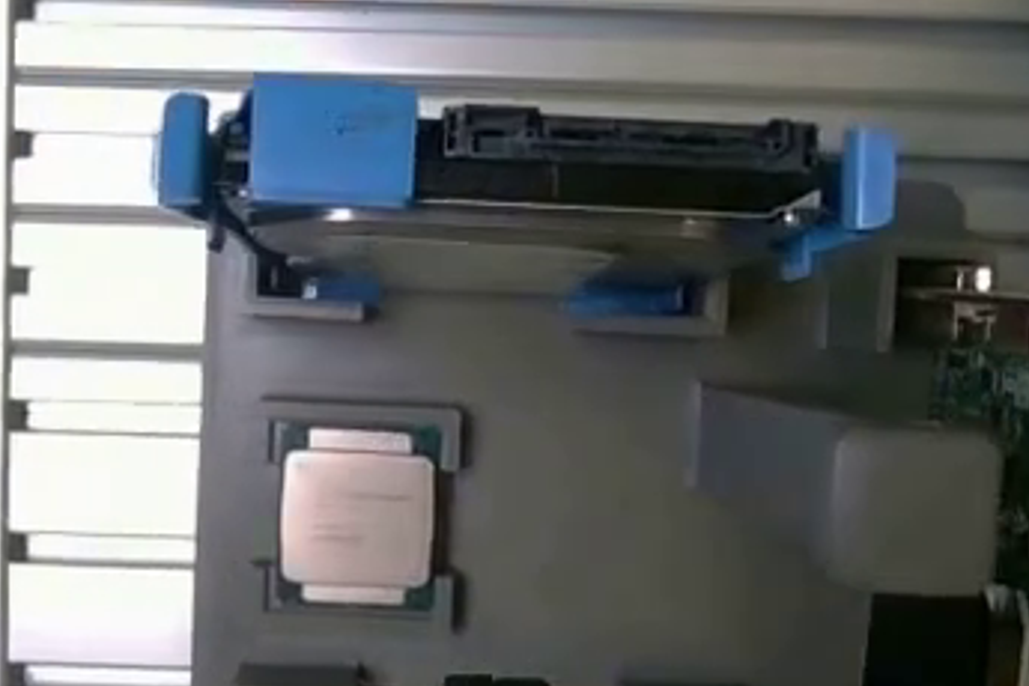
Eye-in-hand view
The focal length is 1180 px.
What's the actual width across the small square silvery-grey cpu seen at (359, 508)?
[A] 42 mm [B] 29 mm
Answer:
[A] 42 mm
Let me know the depth of the small square silvery-grey cpu seen at (359, 508).
[A] 593 mm [B] 327 mm
Answer:
[B] 327 mm
